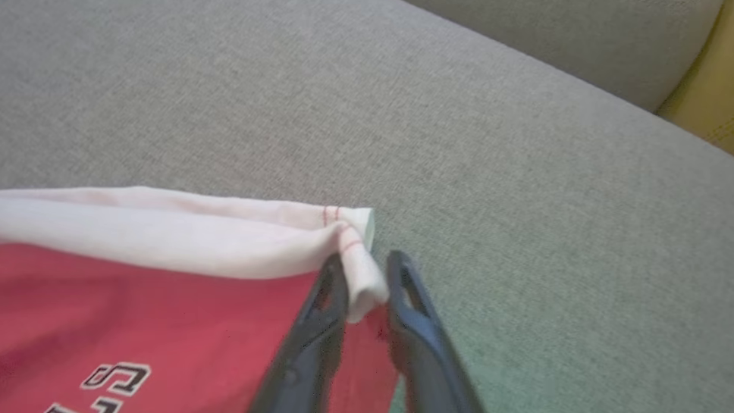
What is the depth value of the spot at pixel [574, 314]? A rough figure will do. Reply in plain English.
The depth is 15 cm.

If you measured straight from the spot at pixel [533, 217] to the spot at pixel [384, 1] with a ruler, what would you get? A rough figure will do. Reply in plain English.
~16 cm

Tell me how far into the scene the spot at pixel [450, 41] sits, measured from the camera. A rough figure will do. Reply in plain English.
22 cm, roughly.

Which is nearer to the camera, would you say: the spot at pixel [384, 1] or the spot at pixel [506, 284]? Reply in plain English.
The nearer one is the spot at pixel [506, 284].

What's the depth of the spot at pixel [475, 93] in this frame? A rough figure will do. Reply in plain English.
20 cm from the camera.

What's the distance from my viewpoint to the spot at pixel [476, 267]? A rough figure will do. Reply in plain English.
16 cm.

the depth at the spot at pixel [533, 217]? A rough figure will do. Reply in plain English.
17 cm.

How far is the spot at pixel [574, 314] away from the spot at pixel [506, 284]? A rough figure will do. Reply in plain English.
Just about 3 cm.

